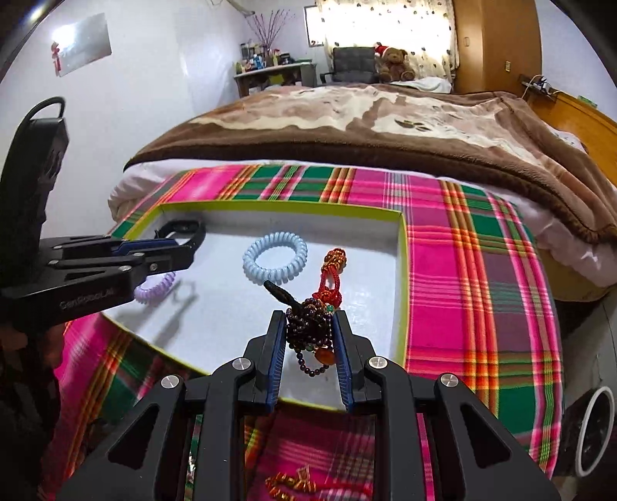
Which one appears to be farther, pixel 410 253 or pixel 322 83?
pixel 322 83

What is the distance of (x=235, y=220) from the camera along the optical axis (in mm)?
231

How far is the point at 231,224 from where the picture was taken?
0.771ft

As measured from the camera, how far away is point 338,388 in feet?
0.41

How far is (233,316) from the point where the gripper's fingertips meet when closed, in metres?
0.07

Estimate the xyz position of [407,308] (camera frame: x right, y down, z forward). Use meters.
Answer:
(0.056, 0.027, 0.120)

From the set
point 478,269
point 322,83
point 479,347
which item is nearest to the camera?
point 479,347

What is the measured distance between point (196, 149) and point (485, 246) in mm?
631

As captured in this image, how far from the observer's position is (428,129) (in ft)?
2.06

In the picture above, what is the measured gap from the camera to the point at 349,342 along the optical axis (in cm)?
8.6

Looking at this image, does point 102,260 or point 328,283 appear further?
point 328,283

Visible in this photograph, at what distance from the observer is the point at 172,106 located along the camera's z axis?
1278mm

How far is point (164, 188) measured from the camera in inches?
13.99

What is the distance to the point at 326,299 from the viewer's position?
15.5 cm

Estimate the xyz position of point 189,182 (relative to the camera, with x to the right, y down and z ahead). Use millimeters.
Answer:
(-194, -128, 347)

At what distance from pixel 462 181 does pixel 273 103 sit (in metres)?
0.94

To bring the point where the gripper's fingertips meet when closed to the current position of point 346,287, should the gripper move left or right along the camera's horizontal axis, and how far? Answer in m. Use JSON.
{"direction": "right", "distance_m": 0.029}

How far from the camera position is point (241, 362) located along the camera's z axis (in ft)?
0.25

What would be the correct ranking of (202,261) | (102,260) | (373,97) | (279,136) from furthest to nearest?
(373,97) → (279,136) → (202,261) → (102,260)

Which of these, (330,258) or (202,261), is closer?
(330,258)

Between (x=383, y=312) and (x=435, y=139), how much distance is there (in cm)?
57.0

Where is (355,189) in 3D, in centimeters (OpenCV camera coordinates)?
(5.7, -8.1, 26.4)

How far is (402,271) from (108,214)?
158.7 cm

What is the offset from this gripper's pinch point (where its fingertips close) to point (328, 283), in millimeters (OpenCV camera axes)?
(15, -18, 48)

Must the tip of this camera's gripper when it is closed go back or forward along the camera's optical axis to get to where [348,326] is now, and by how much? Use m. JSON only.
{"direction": "back", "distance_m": 0.032}

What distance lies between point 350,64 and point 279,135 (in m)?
2.05

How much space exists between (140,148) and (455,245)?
172.7 cm
